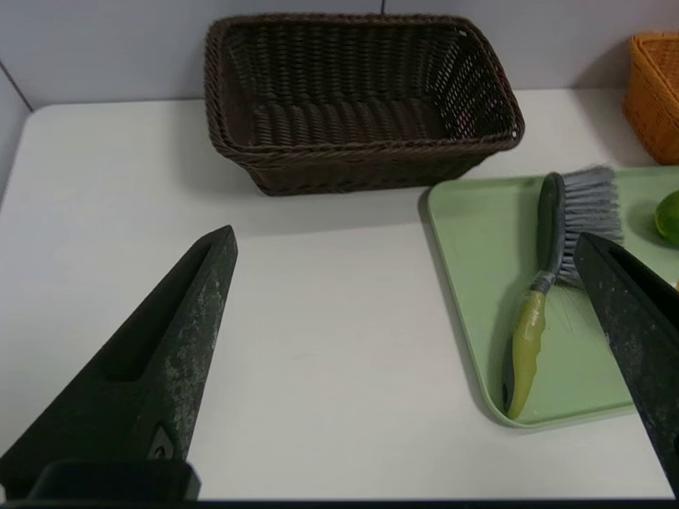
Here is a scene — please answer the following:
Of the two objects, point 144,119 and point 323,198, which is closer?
point 323,198

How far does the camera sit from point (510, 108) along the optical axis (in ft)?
1.43

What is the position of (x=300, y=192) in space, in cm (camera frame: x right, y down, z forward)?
(-4.0, -6.5, 48.8)

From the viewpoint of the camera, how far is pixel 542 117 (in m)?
0.59

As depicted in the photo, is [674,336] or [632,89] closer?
[674,336]

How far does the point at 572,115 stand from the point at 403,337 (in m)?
0.41

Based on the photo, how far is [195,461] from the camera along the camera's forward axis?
355 millimetres

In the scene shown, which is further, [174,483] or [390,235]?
[390,235]

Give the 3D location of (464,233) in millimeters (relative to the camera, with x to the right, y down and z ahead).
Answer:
(134, -22, 479)

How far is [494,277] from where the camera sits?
452 mm

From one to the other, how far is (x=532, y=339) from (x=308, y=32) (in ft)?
1.27

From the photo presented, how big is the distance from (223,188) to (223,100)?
106mm

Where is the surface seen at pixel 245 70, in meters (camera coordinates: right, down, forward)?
(-0.102, -0.203, 0.510)

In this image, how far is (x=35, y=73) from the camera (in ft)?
1.69

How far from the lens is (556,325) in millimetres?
426

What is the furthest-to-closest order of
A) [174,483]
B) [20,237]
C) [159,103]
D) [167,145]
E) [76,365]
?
1. [159,103]
2. [167,145]
3. [20,237]
4. [76,365]
5. [174,483]

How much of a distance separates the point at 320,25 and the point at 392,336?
33.5cm

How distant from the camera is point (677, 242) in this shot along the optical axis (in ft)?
1.53

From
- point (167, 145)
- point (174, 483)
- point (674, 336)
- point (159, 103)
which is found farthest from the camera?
point (159, 103)

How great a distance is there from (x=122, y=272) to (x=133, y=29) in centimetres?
25.6

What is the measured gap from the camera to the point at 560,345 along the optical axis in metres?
0.41

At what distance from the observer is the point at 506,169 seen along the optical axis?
0.54m

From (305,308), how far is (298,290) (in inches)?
0.79
